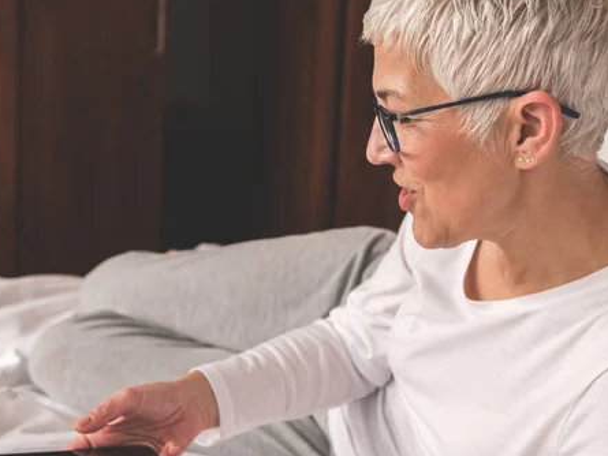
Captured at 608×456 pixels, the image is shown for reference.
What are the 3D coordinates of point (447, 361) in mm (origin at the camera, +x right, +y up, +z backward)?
(151, -140, -1121)

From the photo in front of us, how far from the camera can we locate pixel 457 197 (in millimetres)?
1018

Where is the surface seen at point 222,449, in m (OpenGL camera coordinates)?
(-0.10, -0.28, -1.37)

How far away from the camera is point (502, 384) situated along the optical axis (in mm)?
1050

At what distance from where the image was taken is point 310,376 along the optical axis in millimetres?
1273

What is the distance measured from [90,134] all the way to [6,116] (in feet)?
0.76

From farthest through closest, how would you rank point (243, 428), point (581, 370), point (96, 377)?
point (96, 377) > point (243, 428) > point (581, 370)

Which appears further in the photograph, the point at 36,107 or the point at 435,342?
the point at 36,107

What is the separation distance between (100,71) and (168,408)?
1.72 m

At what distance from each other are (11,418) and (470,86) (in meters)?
0.77

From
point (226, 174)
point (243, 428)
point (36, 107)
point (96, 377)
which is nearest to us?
point (243, 428)

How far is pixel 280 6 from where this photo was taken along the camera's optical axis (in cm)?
295

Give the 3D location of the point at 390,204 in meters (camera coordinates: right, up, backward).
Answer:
(0.21, 0.06, -2.62)

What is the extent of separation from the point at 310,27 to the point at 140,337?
55.0 inches

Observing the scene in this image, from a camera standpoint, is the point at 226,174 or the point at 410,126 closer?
the point at 410,126

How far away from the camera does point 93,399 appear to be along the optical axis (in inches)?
57.8

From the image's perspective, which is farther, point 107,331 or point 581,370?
point 107,331

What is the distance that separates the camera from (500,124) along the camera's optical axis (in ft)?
3.23

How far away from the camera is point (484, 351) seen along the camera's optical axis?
1.08 m

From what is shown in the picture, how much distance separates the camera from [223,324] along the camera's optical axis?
5.11ft

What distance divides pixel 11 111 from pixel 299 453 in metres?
1.55

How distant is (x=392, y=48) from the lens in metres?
1.00

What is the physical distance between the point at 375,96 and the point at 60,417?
0.67 metres
